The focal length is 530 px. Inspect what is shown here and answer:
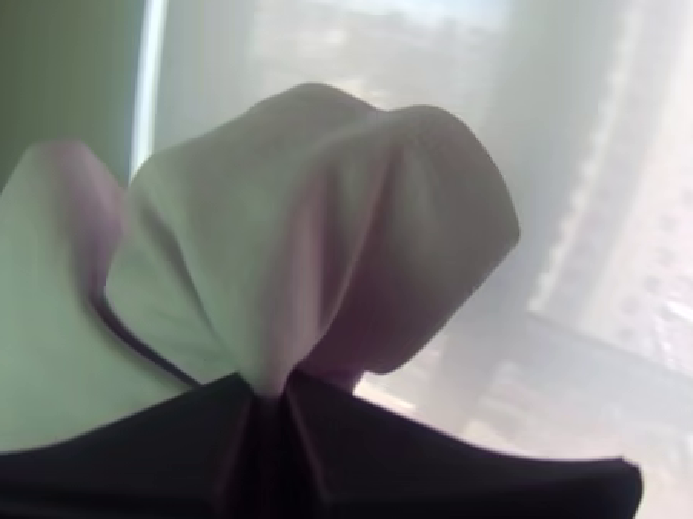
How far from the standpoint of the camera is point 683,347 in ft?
1.984

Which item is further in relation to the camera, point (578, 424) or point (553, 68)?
point (578, 424)

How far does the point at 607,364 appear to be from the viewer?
652 mm

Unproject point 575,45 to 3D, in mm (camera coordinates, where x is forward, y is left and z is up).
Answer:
(534, -270, 239)

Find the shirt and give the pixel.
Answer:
[305,186]

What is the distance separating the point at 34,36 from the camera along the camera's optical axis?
773 mm

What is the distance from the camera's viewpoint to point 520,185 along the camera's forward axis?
0.614 meters

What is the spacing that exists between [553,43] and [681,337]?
0.407 meters

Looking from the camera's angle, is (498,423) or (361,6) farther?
(498,423)

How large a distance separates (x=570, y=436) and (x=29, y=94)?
1.086 meters

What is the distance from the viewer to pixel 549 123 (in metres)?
0.577

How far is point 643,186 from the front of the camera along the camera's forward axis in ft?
1.845

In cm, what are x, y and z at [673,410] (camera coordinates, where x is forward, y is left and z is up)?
(63.9, -48.0, -21.6)

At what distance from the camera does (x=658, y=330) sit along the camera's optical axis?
611 mm

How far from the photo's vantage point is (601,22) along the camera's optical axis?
514 millimetres

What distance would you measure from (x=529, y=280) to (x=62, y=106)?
0.800 metres

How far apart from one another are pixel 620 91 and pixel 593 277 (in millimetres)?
228
